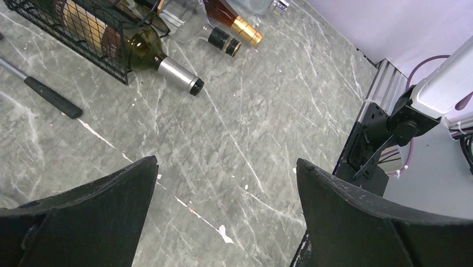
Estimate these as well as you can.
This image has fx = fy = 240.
How far must you still advance to be level with the wine rack at x=37, y=10 (inches)?
Answer: Approx. 11 inches
Could you work out how far sideways the hand has to go to line up with the wine rack at x=37, y=10 (inches)?
Answer: Left 12 inches
